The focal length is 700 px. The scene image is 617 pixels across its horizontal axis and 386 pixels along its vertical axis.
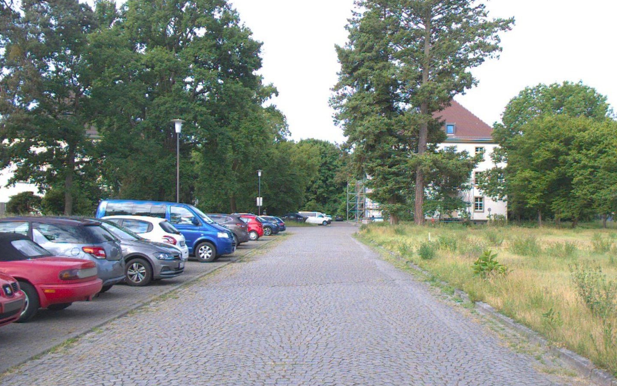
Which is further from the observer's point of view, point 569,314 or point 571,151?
point 571,151

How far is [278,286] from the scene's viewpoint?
15343 mm

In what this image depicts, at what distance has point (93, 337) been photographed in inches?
371

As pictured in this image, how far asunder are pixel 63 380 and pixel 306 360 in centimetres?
237

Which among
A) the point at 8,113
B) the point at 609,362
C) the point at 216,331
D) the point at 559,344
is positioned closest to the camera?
the point at 609,362

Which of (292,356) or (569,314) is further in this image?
(569,314)

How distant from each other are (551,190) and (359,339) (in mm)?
69073

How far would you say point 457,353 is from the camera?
25.7 ft

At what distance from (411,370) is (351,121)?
2616 inches

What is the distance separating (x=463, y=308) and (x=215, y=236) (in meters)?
13.1

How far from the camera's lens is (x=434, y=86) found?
2351 inches

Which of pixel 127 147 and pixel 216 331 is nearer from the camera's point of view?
pixel 216 331

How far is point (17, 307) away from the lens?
8725 mm

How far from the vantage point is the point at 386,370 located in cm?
686

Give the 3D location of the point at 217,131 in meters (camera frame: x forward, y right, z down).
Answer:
(71.87, -9.24, -5.99)

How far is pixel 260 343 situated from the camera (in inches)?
327

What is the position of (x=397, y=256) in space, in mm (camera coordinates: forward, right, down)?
(25682, 3296, 2270)

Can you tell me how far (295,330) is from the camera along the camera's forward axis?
9.29 meters

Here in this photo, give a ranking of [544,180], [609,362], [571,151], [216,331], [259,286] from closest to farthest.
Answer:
[609,362] → [216,331] → [259,286] → [571,151] → [544,180]

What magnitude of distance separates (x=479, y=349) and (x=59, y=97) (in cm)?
5989

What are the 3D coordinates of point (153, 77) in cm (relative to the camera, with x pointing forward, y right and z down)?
(7887, -1723, -1217)

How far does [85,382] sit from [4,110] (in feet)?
152

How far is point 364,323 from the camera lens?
32.5ft
